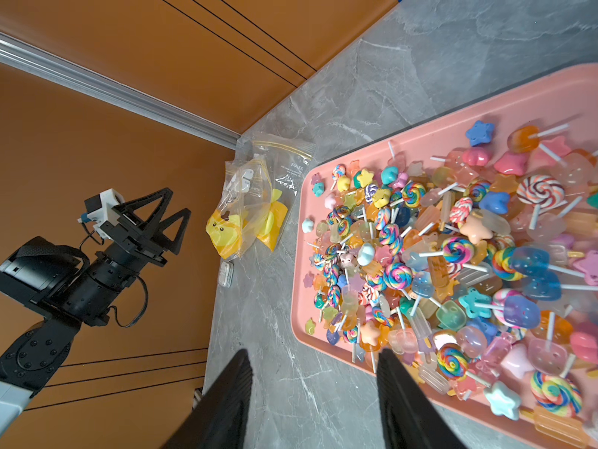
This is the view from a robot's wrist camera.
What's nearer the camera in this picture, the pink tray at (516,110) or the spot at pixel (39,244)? The pink tray at (516,110).
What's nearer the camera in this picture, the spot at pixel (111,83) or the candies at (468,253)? The candies at (468,253).
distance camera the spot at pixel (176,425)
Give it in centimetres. 70.8 cm.
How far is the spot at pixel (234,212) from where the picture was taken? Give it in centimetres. 54.9 cm.
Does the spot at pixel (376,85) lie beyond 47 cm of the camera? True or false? False.
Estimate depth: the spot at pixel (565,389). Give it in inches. 6.6 in.
